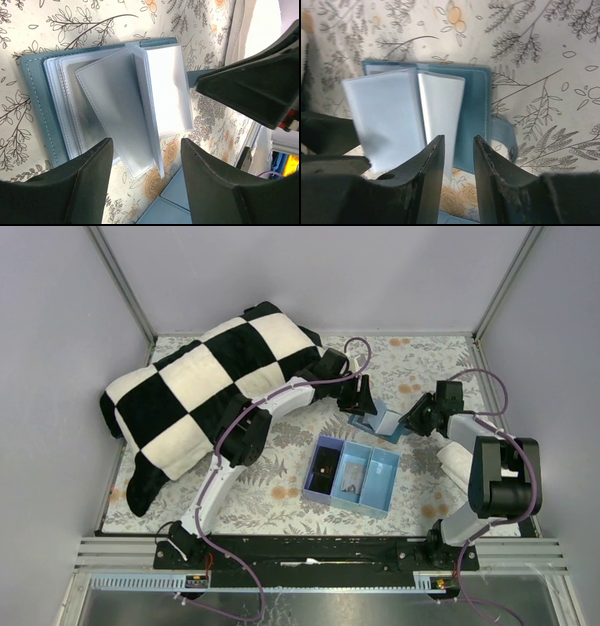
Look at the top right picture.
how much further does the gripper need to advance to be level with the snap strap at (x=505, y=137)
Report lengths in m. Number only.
0.012
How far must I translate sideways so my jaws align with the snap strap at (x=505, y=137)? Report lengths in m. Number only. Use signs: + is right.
+0.039
